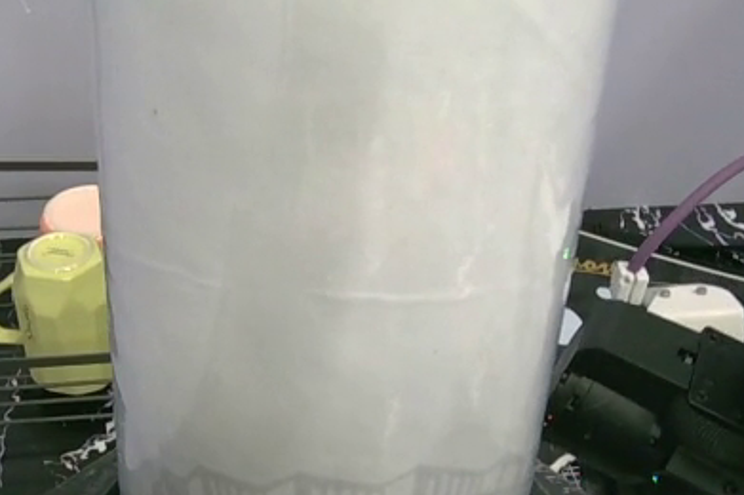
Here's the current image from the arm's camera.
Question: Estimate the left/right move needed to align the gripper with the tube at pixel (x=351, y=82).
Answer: 0.4 centimetres to the right

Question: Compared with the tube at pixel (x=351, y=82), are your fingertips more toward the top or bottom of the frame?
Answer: bottom

